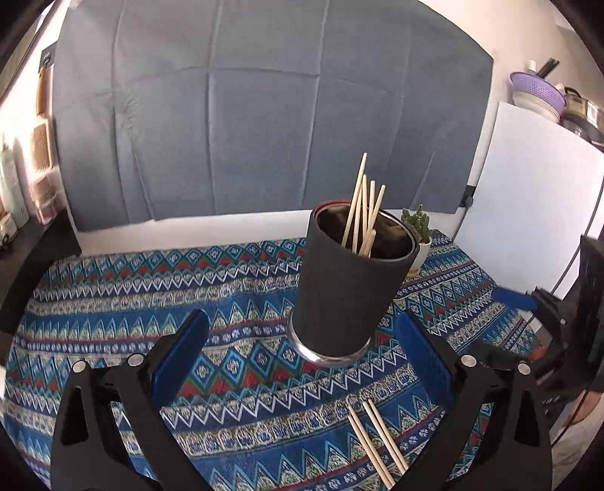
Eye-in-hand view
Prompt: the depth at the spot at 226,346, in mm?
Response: 259 millimetres

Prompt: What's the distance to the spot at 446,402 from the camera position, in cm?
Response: 5.5 centimetres

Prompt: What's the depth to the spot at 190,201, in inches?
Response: 17.5 inches

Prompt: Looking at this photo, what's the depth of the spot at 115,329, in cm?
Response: 23.2 centimetres

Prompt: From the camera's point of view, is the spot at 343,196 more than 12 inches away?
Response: yes

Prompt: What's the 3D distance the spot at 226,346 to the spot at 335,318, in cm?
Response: 14.4 centimetres

